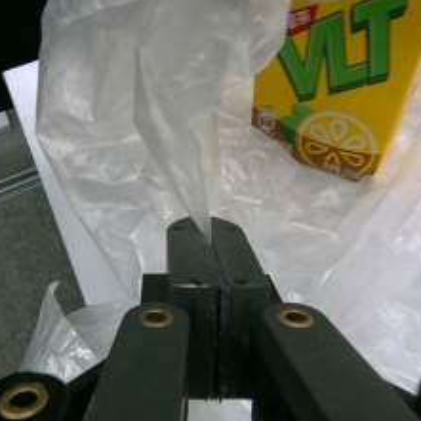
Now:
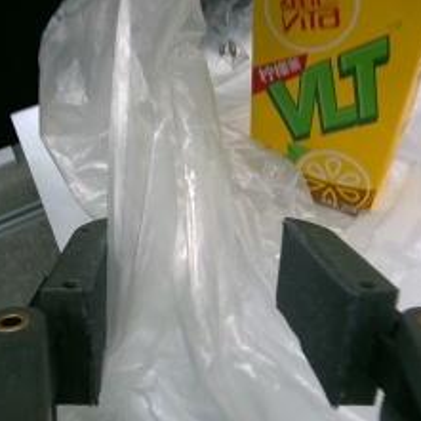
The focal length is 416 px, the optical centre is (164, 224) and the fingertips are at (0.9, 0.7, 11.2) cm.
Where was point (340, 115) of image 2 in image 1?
[348, 73]
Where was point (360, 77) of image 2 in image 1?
[373, 31]
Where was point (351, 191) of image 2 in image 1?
[355, 155]
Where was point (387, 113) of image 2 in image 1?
[399, 71]
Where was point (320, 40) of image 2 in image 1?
out of view
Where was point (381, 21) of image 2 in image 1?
out of view
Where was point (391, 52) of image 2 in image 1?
[408, 3]
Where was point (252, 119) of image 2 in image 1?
[255, 78]
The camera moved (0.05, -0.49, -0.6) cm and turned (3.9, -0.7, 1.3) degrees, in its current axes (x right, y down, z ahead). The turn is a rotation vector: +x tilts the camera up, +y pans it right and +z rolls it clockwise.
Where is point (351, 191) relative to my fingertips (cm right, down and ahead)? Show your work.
Match in image 1: (355, 155)
Lens distortion: small
With the camera's turn undone = (355, 155) rotated by (-3.9, 0.7, -1.3) degrees = (358, 179)
Parallax in y = 179 - 191 = -12 px
Pixels from centre = 179 - 224 = -45 px
Depth = (focal length * move down - pixels from centre * move ahead) / parallax = (416 * (-0.49) - (-45) * (-0.6)) / (-12) = (-203.84 - 27) / (-12) = -230.84 / (-12) = 19.2 cm
Right of the camera = (x - centre x) * depth / focal length = (351 - 164) * 19.2 / 416 = 8.6 cm
Down from the camera = (y - centre y) * depth / focal length = (191 - 224) * 19.2 / 416 = -1.5 cm
From the fingertips = (right, down, depth) - fingertips = (8.6, -1.5, 19.2) - (0.9, 0.7, 11.2) = (7.7, -2.2, 8.0) cm
Between the fingers? no
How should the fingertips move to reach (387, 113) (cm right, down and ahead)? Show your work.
Match in image 1: (399, 71)
Lens distortion: small
With the camera's turn undone = (399, 71) rotated by (-3.9, 0.7, -1.3) degrees = (397, 96)
Parallax in y = 96 - 113 = -17 px
Pixels from centre = 96 - 224 = -128 px
Depth = (focal length * move down - pixels from centre * move ahead) / parallax = (416 * (-0.49) - (-128) * (-0.6)) / (-17) = (-203.84 - 76.8) / (-17) = -280.64 / (-17) = 16.5 cm
Right of the camera = (x - centre x) * depth / focal length = (387 - 164) * 16.5 / 416 = 8.8 cm
Down from the camera = (y - centre y) * depth / focal length = (113 - 224) * 16.5 / 416 = -4.4 cm
From the fingertips = (right, down, depth) - fingertips = (8.8, -4.4, 16.5) - (0.9, 0.7, 11.2) = (7.9, -5.1, 5.3) cm
Between the fingers? no
